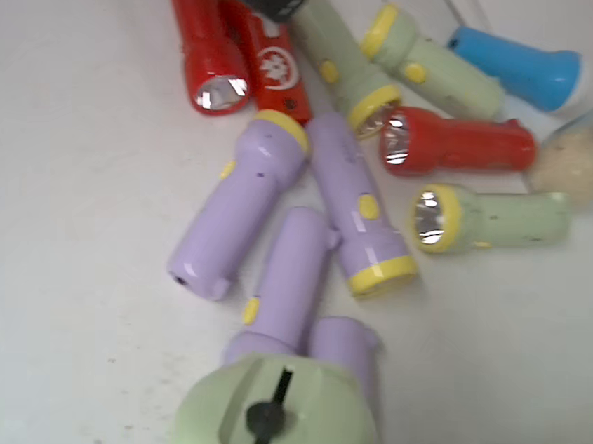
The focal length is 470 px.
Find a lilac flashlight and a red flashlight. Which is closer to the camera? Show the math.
Lilac flashlight: pixel (375, 259), depth ~ 29.8 cm
Red flashlight: pixel (426, 142), depth ~ 34.0 cm
Compare the depths: 29.8 < 34.0
Closer: lilac flashlight
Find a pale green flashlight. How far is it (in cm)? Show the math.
Pixel: (436, 71)
Opposite edges: (372, 25), (499, 114)
Size in the image = sqrt((499 - 372)**2 + (114 - 25)**2) = 155 px
Physical size ~ 12.2 cm
Depth = focal length * physical size / size in the image = 470 * 12.2 / 155 = 37.0 cm
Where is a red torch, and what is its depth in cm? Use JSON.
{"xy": [276, 97], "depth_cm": 33.3}
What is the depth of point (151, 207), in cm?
31.7
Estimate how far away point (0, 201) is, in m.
0.295
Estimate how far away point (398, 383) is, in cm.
31.9
